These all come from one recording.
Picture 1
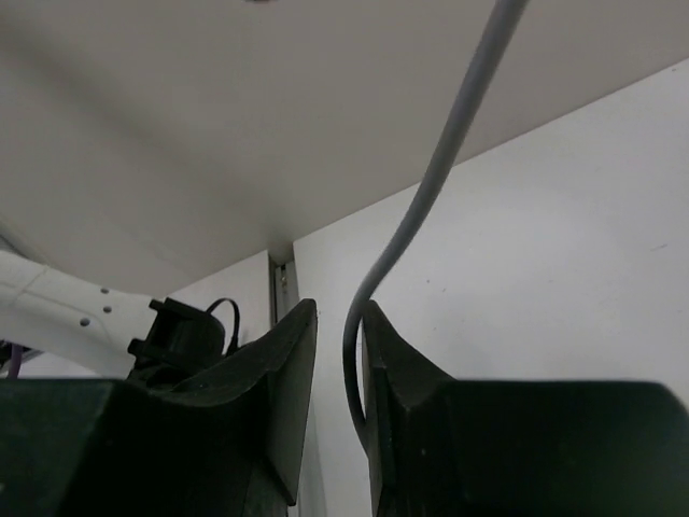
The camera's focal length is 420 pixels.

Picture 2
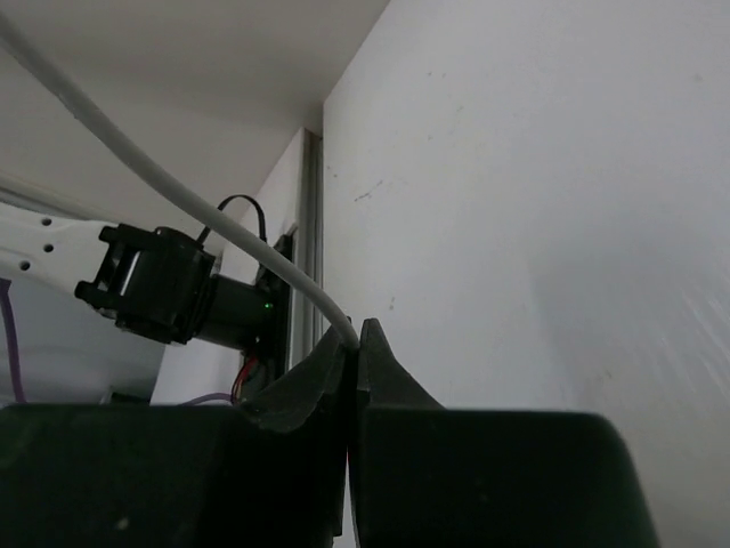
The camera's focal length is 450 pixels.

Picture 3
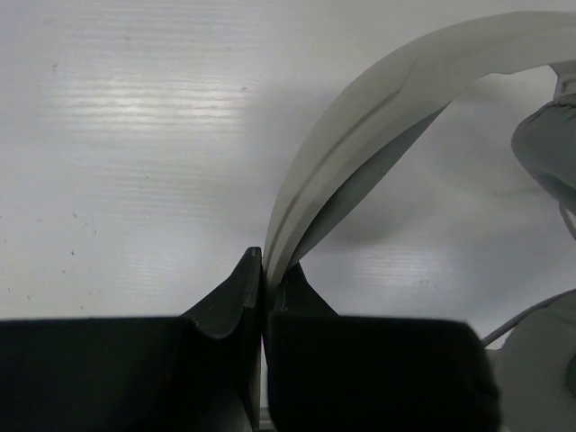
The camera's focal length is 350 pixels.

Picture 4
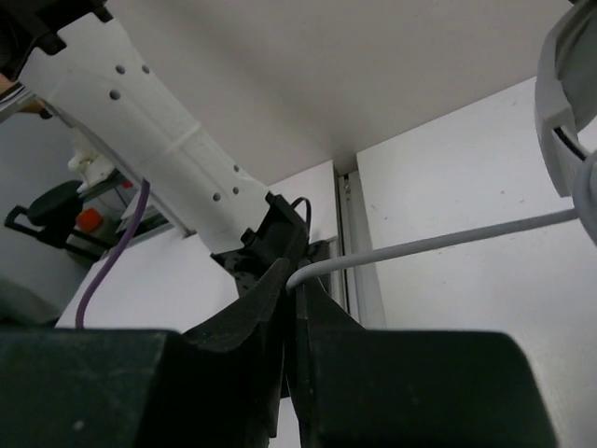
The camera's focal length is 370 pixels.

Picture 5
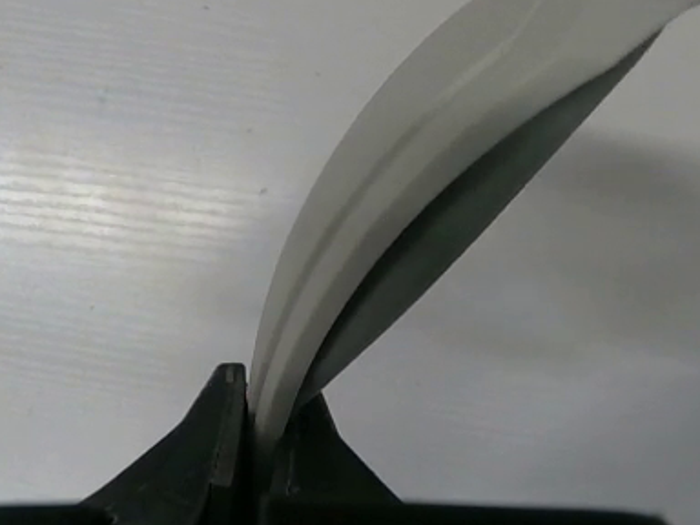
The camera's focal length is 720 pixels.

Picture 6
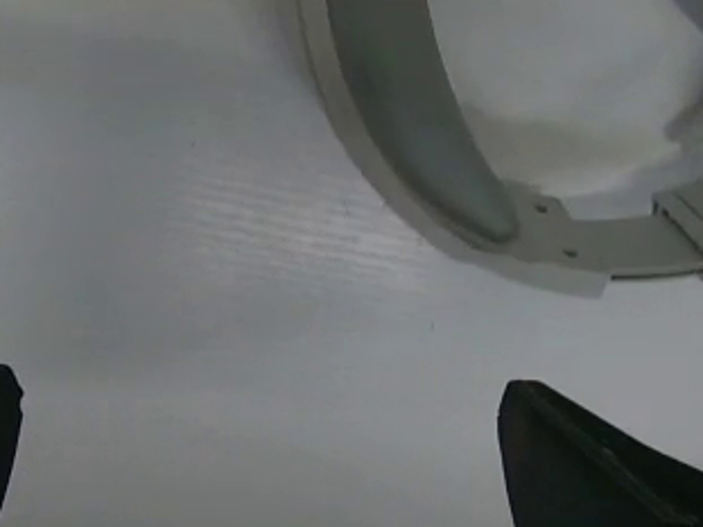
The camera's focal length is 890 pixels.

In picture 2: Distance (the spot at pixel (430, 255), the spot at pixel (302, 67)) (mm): 388
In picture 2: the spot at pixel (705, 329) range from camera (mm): 129
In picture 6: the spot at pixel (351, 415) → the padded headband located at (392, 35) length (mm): 131
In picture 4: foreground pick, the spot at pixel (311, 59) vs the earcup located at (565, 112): earcup located at (565, 112)
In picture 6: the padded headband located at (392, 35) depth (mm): 191
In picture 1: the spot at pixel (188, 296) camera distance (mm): 667
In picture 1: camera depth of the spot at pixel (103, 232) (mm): 603
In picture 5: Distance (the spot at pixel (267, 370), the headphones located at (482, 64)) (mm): 53
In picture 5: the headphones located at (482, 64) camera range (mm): 97
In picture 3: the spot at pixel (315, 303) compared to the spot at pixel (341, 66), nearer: spot at pixel (315, 303)
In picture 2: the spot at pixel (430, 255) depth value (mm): 259
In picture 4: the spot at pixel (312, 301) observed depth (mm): 98
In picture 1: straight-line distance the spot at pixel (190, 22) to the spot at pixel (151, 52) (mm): 58
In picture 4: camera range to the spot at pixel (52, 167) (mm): 2457
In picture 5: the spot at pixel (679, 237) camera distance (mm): 341
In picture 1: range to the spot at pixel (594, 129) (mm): 583
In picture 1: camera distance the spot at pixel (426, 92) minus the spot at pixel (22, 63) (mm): 119
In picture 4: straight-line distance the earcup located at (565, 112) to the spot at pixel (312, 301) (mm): 115
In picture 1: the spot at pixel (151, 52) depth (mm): 487
